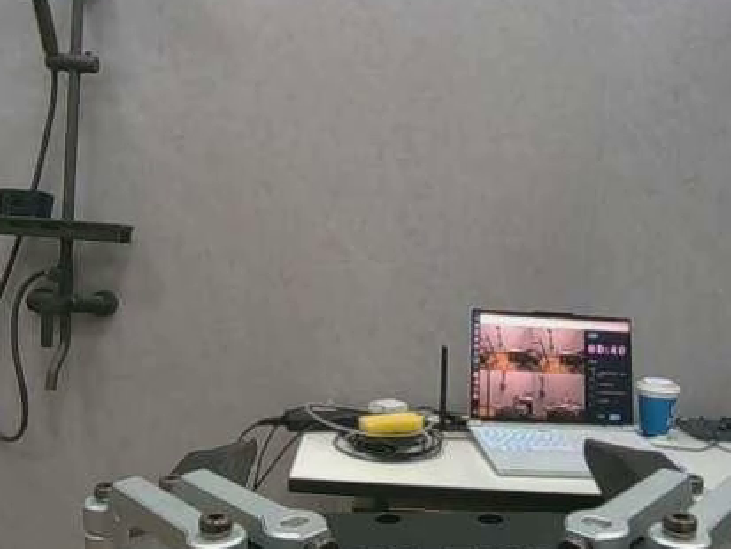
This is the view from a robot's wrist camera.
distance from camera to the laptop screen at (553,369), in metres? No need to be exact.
1.41

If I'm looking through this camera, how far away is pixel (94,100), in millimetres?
1586

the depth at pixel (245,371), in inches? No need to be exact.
63

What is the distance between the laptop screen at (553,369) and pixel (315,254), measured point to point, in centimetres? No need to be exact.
58

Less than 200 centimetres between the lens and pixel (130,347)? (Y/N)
Y

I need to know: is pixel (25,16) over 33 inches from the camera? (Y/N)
Y

